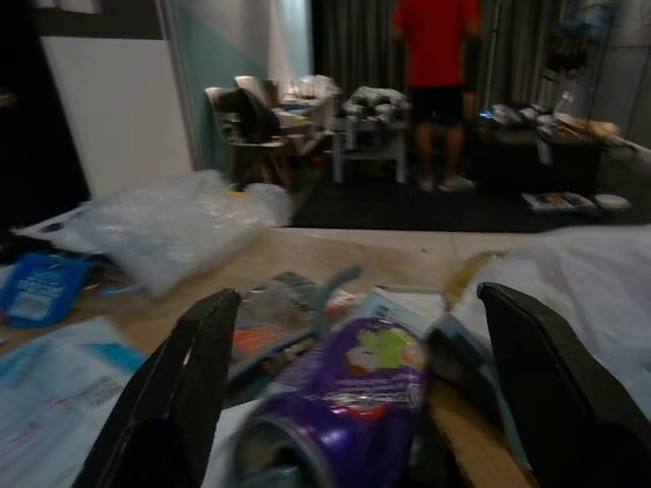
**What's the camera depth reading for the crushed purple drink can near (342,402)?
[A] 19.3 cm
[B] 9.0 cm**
A

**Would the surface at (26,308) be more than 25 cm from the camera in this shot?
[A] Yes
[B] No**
A

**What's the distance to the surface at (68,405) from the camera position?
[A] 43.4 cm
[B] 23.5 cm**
B

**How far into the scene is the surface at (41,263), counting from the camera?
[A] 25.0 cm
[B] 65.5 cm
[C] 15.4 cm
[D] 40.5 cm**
D

